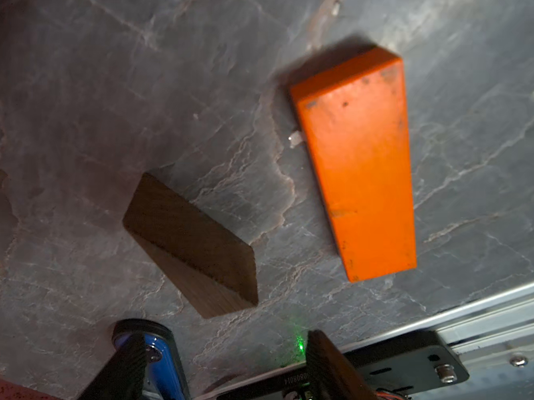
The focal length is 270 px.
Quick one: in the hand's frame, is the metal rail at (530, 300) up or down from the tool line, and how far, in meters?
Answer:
The gripper should go 0.033 m down.
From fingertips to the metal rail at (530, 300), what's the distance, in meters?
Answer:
Approximately 0.184 m.
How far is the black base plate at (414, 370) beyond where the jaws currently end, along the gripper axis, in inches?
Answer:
Looks like 2.3 in.
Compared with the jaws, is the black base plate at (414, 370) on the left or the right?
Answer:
Pretty sure it's right.
